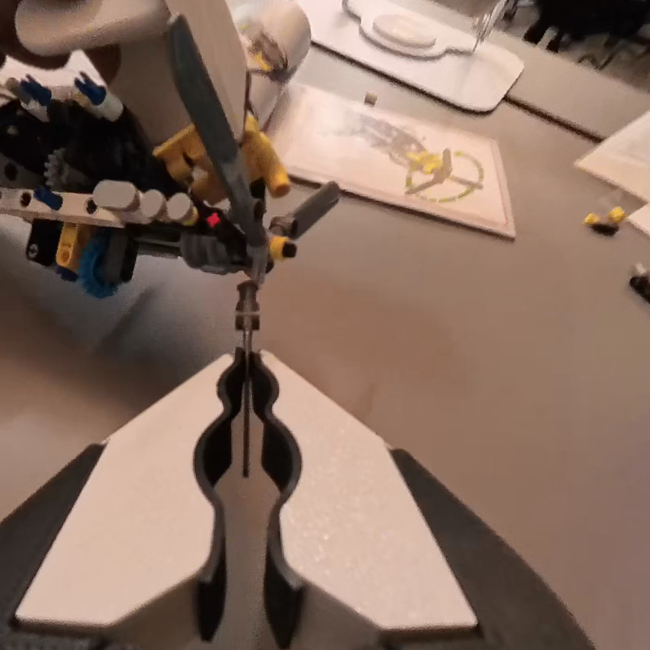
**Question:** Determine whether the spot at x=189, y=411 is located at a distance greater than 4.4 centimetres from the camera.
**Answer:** Yes

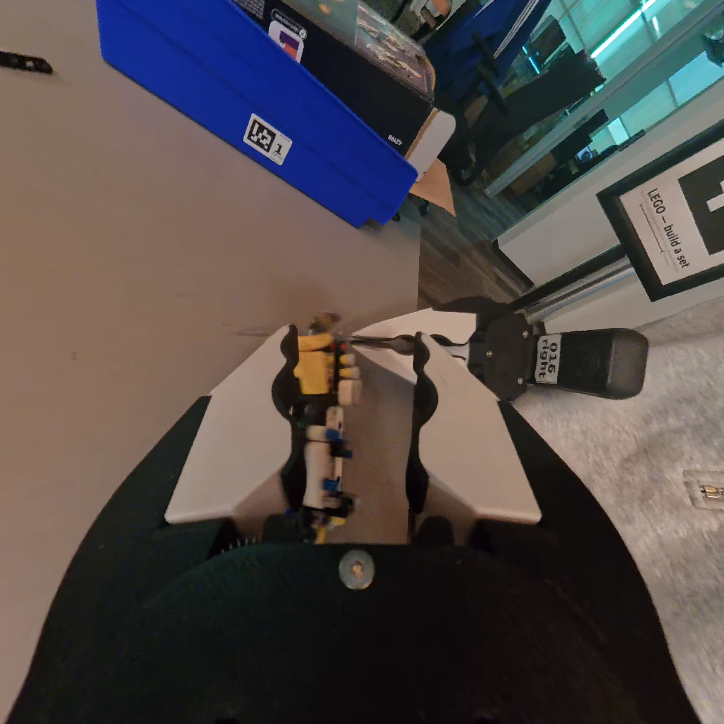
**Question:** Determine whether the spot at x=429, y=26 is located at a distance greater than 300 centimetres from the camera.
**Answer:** No

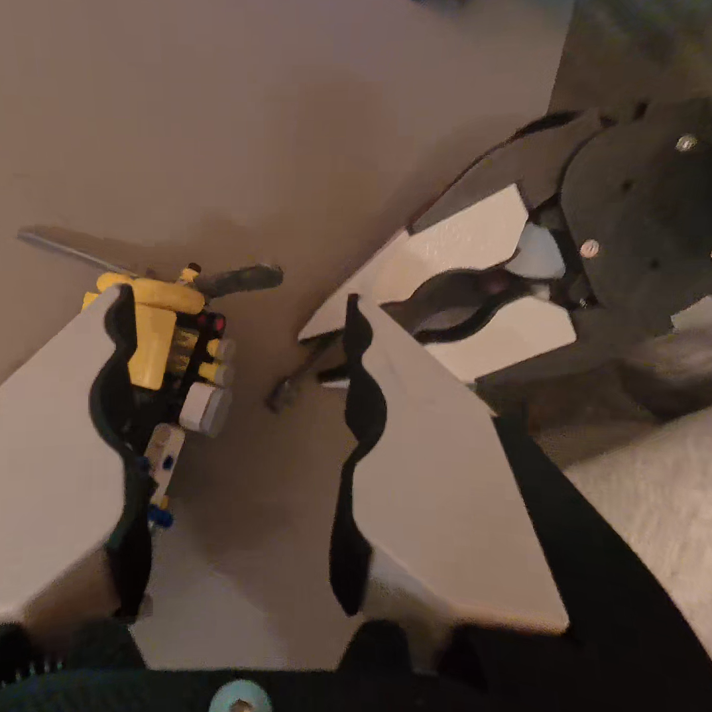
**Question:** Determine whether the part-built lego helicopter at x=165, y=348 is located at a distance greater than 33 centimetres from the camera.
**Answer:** No

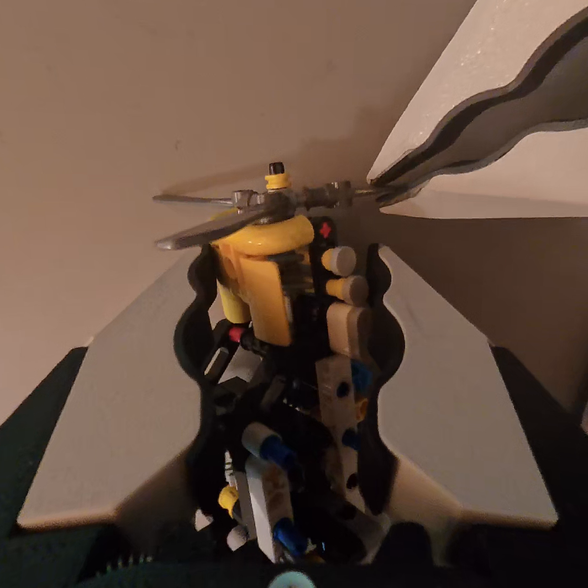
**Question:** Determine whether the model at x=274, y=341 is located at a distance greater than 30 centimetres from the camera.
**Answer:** No

